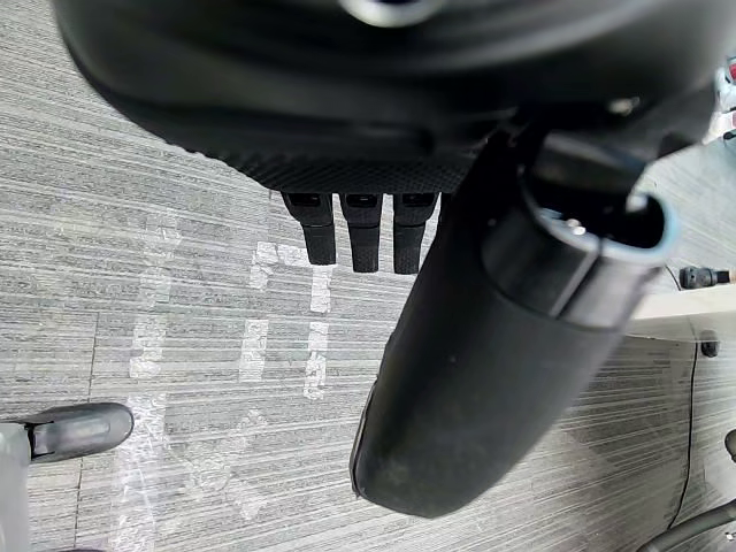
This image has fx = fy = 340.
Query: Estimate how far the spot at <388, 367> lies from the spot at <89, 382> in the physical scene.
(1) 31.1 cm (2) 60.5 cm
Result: 2
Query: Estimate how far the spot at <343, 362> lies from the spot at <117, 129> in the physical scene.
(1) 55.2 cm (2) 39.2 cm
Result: 1
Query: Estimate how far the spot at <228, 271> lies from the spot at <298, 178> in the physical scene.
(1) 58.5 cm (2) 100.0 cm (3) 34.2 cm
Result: 1
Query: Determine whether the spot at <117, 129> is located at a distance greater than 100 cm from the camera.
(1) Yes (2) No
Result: 2
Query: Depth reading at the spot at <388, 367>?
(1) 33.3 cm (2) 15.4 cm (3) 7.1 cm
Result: 3
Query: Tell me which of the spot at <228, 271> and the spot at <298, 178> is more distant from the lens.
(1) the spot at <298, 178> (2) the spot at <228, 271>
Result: 2
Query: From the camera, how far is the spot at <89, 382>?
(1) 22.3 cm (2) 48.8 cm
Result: 2
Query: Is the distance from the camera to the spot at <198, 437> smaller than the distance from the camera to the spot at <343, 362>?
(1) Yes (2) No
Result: 1
